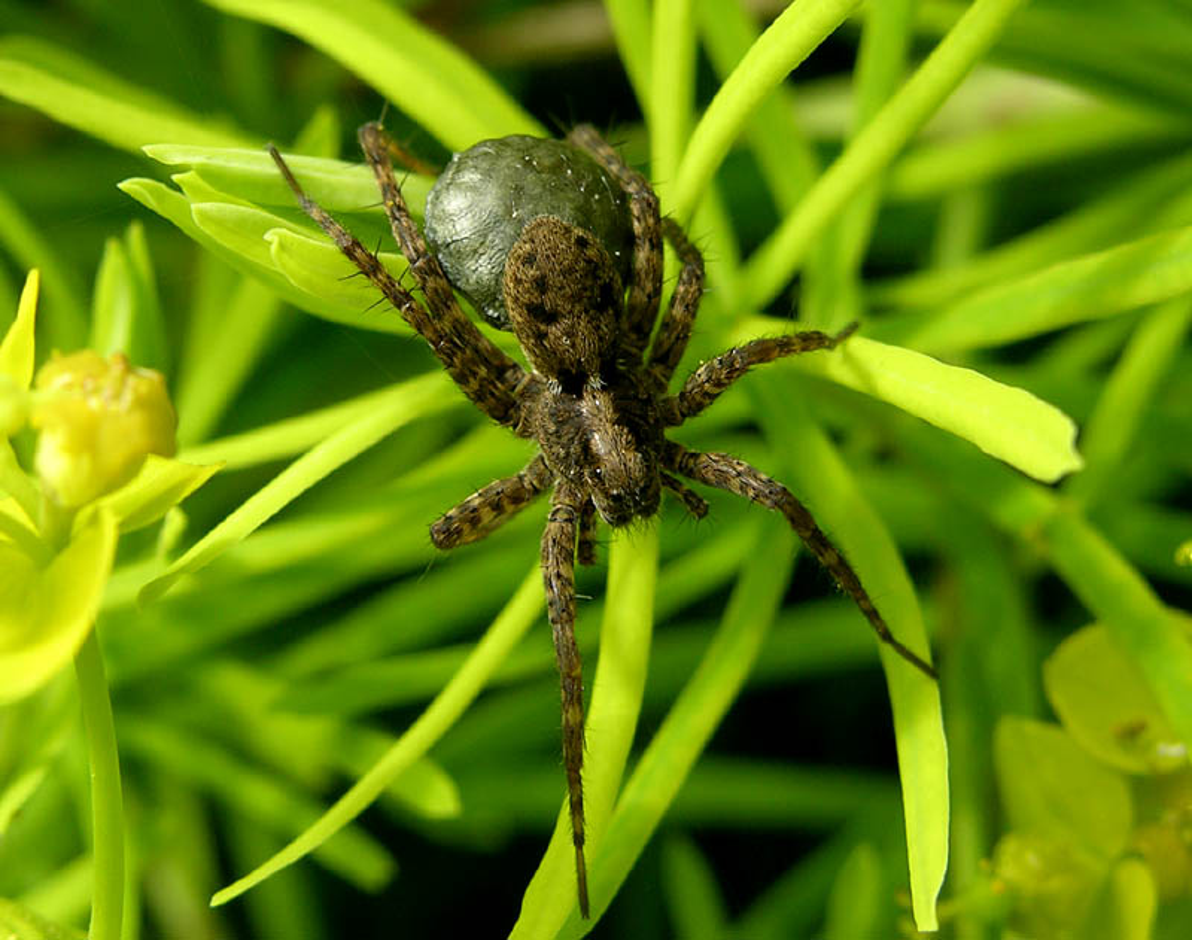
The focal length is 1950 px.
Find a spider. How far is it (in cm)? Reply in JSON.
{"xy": [580, 380], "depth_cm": 5.0}
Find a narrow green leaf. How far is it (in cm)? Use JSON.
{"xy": [414, 735], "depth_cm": 3.8}
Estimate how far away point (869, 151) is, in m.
0.039
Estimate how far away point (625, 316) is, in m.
0.050
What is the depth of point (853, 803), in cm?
5.2
